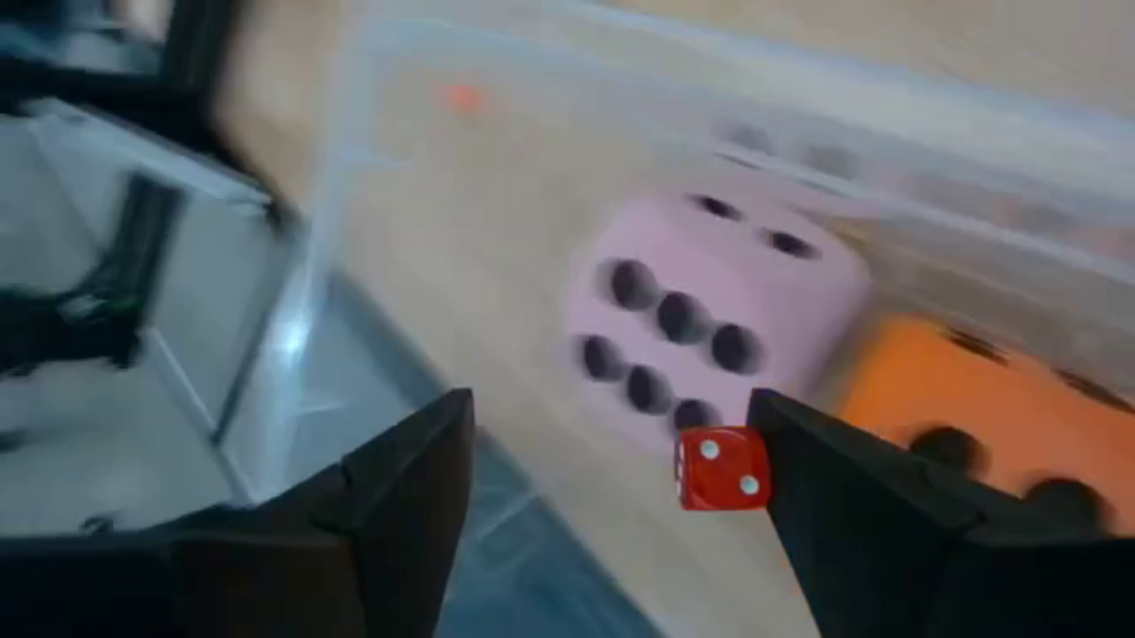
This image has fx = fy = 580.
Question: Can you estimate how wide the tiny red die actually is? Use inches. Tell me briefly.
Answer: Looks like 0.6 inches.

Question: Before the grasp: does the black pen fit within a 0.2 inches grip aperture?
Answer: I don't see a black pen.

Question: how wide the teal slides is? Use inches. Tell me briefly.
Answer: I can't see the teal slides here.

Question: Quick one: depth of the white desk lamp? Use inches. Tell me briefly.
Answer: I don't see the white desk lamp anywhere in the frame.

